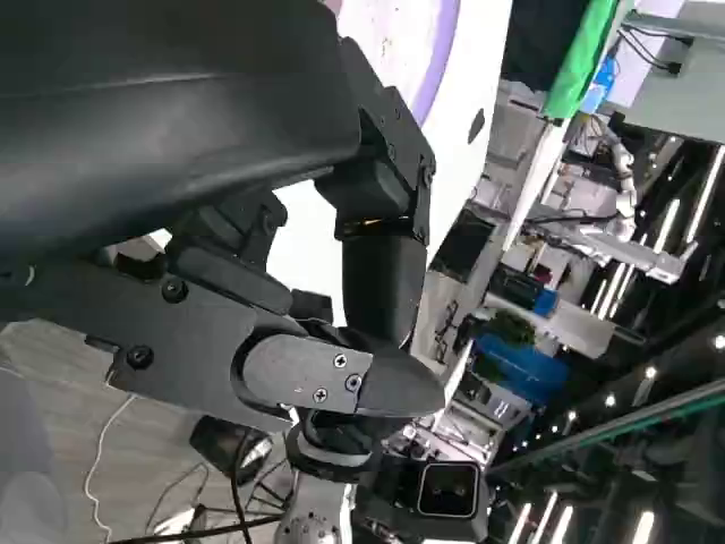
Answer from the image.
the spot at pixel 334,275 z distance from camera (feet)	1.5
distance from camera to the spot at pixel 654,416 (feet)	11.6
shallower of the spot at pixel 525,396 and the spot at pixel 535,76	spot at pixel 535,76
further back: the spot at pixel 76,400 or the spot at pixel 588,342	spot at pixel 588,342
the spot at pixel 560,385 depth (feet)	15.9
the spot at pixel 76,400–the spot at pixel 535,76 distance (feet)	4.6
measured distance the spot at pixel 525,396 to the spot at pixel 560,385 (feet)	1.3
